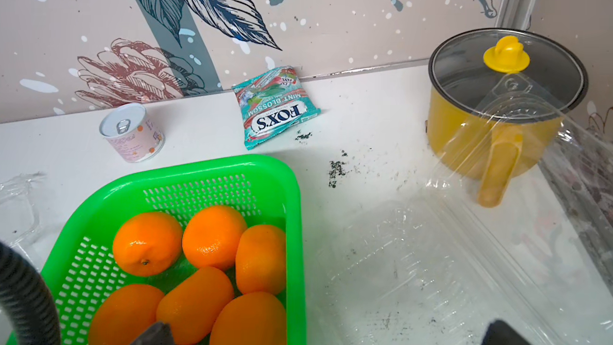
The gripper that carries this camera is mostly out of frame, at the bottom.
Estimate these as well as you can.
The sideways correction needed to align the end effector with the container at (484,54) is 19 centimeters right.
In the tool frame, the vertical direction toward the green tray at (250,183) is down.
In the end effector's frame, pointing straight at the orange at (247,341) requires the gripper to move down.
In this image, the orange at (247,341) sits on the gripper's left.
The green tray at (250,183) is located 31 centimeters from the end effector's fingertips.
